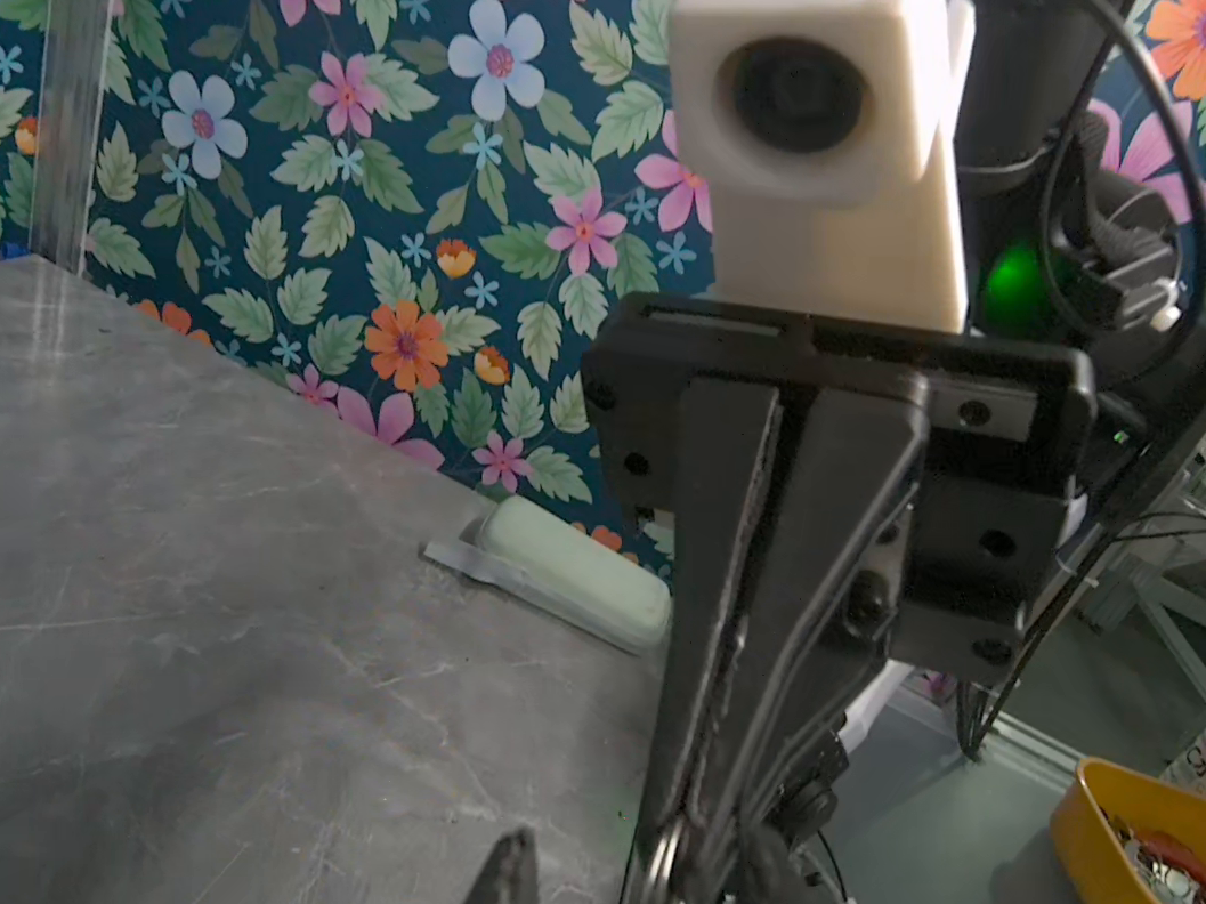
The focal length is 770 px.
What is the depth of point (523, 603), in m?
0.632
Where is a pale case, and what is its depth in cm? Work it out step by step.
Position in the image: (575, 562)
Endpoints: (537, 608), (574, 529)
Span in the image = sqrt((574 - 537)^2 + (608 - 529)^2) = 87 px
Real span: about 7.0 cm
Distance = focal length * real span / span in the image = 770 * 7.0 / 87 = 62.0 cm
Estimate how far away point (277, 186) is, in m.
0.735
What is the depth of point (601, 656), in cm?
61.9
